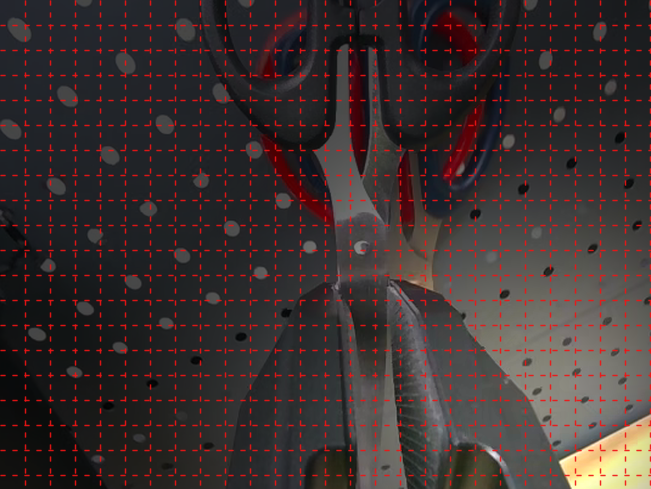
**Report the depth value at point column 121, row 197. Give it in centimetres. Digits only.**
18.1

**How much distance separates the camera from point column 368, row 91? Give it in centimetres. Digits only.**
9.2

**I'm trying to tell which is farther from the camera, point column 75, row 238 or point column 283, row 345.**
point column 75, row 238

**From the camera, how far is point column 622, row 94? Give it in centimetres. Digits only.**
19.5

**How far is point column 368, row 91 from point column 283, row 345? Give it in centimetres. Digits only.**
5.0

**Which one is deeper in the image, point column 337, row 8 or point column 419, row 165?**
point column 419, row 165

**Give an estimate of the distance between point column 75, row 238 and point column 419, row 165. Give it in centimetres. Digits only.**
13.4

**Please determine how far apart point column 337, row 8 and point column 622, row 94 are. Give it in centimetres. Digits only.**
16.2

